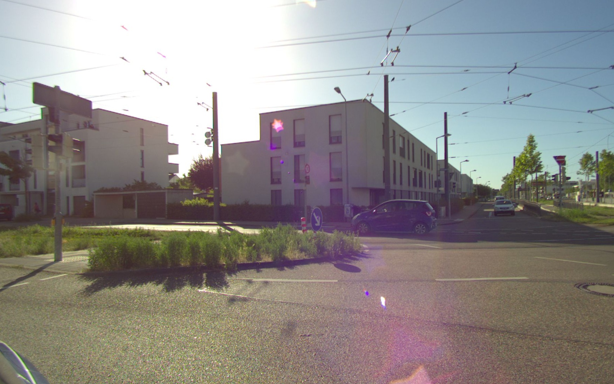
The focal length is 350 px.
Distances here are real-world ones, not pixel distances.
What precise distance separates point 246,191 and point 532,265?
26.1 meters

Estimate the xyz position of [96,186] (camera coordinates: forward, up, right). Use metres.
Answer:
(40.71, 0.68, -24.78)

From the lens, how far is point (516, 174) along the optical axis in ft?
212

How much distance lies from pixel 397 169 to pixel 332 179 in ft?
35.7

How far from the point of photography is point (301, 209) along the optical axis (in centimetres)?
2492

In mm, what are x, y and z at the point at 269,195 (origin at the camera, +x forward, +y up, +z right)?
(30205, -325, -3219)

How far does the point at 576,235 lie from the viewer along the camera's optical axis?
1359cm

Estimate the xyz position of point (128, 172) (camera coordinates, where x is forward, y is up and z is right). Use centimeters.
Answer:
(4470, 240, -2299)

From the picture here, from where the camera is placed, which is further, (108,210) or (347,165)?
(108,210)

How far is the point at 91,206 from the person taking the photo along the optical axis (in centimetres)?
3671

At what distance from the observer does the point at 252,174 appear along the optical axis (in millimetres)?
30884

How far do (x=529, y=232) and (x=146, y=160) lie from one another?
45357mm

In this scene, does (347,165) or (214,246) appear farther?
(347,165)

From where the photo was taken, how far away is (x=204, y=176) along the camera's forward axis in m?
36.9

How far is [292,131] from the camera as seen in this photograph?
96.6 feet

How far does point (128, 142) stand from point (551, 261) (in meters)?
47.5

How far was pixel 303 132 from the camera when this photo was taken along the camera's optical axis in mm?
29211

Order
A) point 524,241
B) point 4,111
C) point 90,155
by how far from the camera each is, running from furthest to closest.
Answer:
point 90,155, point 4,111, point 524,241

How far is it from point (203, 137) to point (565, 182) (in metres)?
27.7

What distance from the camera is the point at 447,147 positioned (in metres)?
37.3

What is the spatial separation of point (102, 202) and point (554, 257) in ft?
127

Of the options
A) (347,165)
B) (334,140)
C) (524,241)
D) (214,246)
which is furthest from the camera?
(334,140)
